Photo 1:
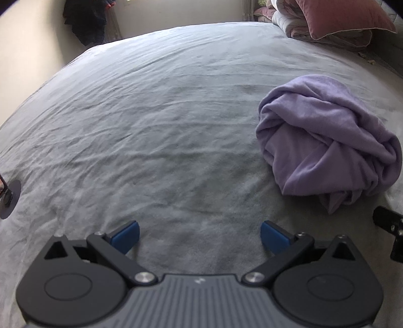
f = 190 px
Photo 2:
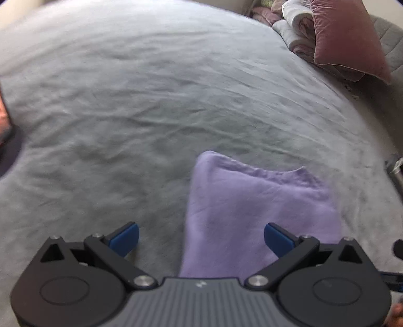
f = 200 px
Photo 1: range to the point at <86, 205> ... 18 cm
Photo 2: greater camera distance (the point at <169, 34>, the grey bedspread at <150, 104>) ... The point at <169, 34>
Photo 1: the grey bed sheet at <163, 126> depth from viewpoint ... 24 cm
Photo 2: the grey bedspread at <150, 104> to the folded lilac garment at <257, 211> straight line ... 18 cm
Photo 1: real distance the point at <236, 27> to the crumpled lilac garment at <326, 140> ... 105 cm
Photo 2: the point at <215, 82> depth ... 31 cm
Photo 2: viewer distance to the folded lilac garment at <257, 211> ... 17 cm
